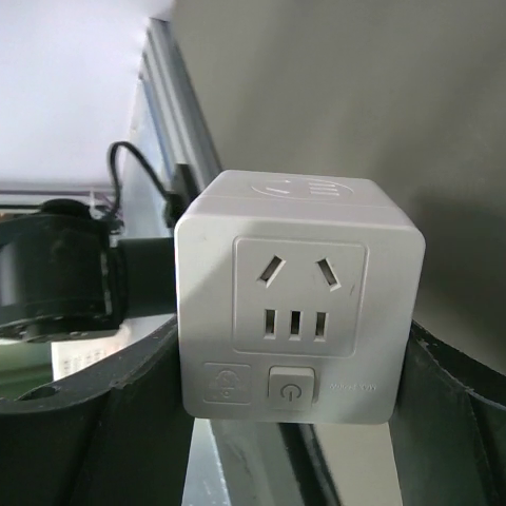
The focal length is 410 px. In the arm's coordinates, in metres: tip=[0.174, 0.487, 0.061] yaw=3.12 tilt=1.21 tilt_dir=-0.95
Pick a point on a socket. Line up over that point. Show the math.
Socket: pixel (299, 302)
Going straight down, the gripper lands at: (380, 304)
Error right in the image ≈ 0.042 m (measured parallel to the ground, though from here the point appears left of the landing spot)
Error up in the image ≈ 0.011 m
Image right, in the arm's axes = (cos(yaw), sin(yaw)) = (cos(3.12), sin(3.12)) = (-1.000, 0.022)
Image up, in the arm's axes = (-sin(yaw), cos(yaw)) = (-0.022, -1.000)
Move = error right * image right + error up * image up = 0.042 * (-1.000, 0.022) + 0.011 * (-0.022, -1.000) = (-0.042, -0.010) m
Target = tip + move = (0.174, 0.487) + (-0.042, -0.010) = (0.132, 0.477) m
Length of the move = sqrt((-0.042)^2 + (-0.010)^2) = 0.043 m
Lined up already (within 0.02 m)? 0.043 >= 0.02, so no
